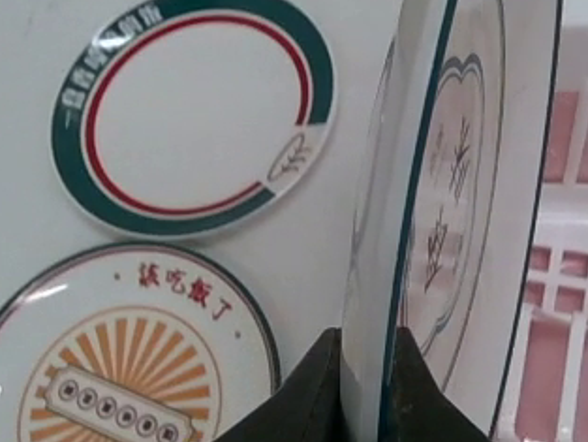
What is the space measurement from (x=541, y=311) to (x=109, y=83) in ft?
0.990

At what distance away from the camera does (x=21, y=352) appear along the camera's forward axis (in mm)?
421

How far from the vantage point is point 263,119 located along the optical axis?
1.479ft

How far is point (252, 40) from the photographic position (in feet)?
1.558

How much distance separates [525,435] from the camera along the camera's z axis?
321 millimetres

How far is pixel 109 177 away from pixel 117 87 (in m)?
0.065

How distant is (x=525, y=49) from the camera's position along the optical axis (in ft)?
0.648

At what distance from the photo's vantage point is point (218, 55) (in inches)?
18.83

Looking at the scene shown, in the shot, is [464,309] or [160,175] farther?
[160,175]

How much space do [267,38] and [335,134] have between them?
82 mm

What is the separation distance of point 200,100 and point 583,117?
0.800 ft

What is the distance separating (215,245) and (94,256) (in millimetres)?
66

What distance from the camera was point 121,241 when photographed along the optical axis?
428 millimetres

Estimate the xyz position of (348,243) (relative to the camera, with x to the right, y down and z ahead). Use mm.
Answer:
(30, 12, 407)

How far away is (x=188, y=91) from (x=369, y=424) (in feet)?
1.307

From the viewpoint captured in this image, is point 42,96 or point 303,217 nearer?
point 303,217

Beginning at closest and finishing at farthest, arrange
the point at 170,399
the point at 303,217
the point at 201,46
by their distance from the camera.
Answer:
the point at 170,399 → the point at 303,217 → the point at 201,46

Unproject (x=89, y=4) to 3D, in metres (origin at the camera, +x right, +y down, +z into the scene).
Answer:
(-0.137, -0.146, 0.530)

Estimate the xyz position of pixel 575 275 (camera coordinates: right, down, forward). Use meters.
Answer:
(0.140, 0.027, 0.355)

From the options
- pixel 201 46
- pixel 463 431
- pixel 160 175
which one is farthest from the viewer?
pixel 201 46

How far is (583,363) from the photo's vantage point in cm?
33.6

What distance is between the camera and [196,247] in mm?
427
